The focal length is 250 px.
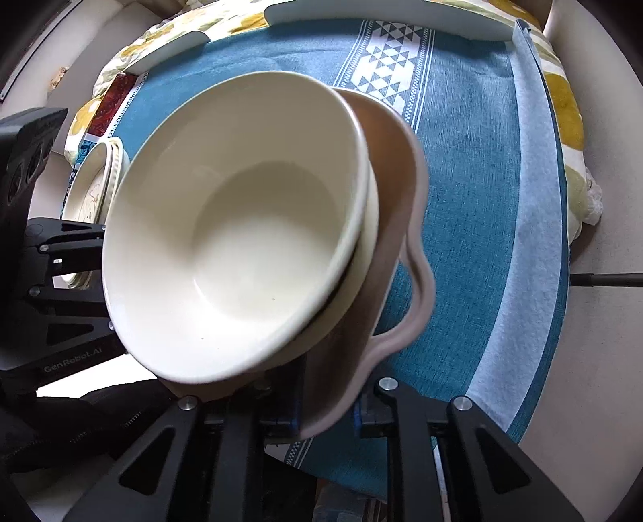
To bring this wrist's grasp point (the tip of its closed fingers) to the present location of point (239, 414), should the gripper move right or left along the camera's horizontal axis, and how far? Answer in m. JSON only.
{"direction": "left", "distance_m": 0.027}

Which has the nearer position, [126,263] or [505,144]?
[126,263]

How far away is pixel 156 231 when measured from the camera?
0.100 meters

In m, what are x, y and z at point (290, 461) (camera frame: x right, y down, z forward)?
(-0.022, 0.130, 0.133)

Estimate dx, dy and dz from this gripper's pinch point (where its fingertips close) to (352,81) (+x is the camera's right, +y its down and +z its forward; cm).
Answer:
(2.1, -18.2, 1.6)

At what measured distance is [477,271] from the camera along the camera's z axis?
0.385ft

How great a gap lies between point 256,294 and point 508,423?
134 millimetres

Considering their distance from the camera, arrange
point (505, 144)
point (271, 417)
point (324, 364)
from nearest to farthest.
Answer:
point (271, 417), point (324, 364), point (505, 144)

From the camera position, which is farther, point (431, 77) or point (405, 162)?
point (431, 77)

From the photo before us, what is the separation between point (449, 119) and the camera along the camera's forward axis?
12.5 cm

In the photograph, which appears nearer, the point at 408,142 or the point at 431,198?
the point at 408,142

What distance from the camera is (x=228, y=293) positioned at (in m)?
0.104

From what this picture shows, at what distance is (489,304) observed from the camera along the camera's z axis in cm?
11.4

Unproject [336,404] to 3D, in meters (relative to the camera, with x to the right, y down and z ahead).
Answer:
(0.004, 0.043, 0.073)

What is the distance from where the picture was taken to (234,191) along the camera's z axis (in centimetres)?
11.0

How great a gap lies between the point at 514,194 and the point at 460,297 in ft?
0.243

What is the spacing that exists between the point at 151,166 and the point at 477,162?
0.593 feet

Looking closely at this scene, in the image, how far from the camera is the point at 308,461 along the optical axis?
0.130m

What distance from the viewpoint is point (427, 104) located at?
5.10 inches

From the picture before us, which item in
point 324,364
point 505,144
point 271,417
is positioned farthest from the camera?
point 505,144

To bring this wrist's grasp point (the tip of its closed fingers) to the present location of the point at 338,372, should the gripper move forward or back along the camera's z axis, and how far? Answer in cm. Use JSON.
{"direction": "back", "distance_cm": 4.8}

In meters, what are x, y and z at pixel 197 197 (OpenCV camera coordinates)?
(-0.063, -0.038, 0.109)

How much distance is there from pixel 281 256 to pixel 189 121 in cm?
8.0

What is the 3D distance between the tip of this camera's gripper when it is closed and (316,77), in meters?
0.197

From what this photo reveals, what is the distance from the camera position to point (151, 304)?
0.278ft

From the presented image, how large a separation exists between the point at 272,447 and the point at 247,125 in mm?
192

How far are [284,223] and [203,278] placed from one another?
0.048 meters
